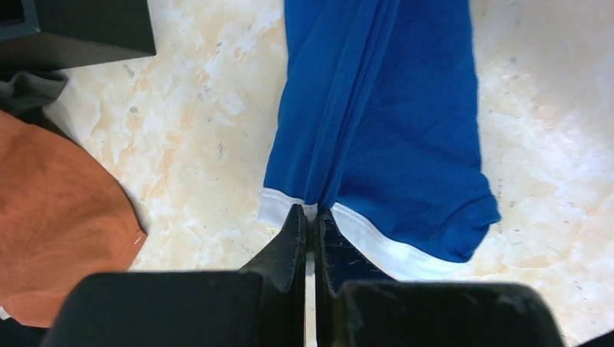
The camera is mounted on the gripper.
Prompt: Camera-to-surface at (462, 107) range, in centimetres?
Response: 17.6

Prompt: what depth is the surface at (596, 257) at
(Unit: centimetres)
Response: 17.8

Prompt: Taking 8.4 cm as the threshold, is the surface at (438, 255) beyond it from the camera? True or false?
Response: true

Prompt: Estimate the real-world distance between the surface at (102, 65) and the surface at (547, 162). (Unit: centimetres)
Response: 28.1

